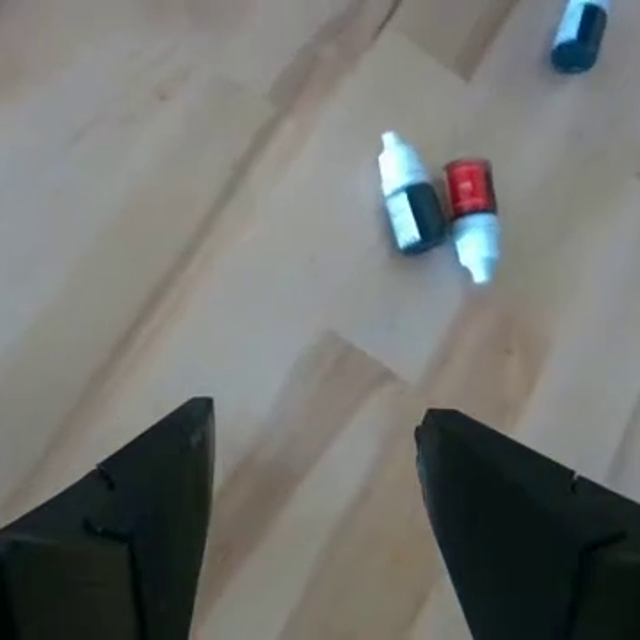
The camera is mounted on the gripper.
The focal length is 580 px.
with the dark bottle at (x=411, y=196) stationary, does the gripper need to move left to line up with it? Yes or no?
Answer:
No
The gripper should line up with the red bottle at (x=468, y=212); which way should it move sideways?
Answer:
right
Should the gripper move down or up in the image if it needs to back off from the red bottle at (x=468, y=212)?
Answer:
down
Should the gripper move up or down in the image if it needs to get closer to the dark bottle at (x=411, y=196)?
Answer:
up
